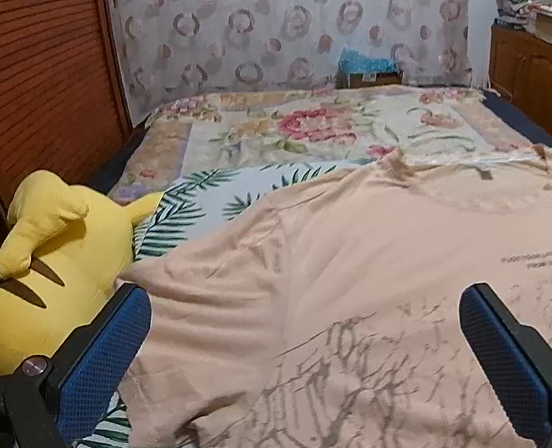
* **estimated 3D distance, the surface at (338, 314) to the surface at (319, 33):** 1.940 m
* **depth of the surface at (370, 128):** 1.122 m
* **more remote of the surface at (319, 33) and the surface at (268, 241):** the surface at (319, 33)
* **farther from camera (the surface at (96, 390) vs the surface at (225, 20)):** the surface at (225, 20)
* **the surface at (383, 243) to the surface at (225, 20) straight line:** 1.893 m
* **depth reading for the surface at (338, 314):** 0.249 m
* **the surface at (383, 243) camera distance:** 0.300 m
